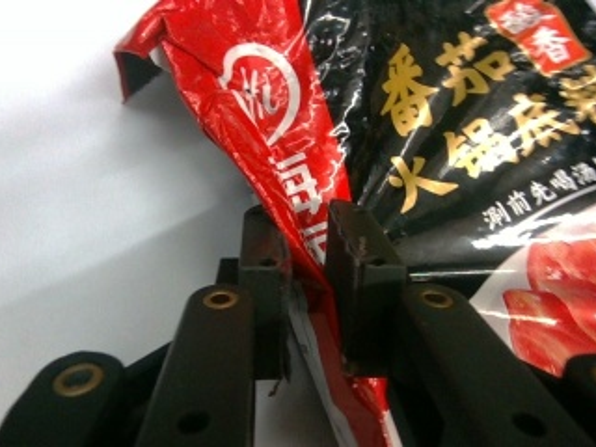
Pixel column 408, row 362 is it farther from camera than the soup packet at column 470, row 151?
no

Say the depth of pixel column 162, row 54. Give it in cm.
8.4 centimetres

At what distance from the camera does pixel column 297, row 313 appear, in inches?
3.6 inches

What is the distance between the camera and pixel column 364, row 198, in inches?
3.9 inches

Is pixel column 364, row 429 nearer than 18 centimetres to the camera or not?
yes

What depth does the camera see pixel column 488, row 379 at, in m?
0.055 metres

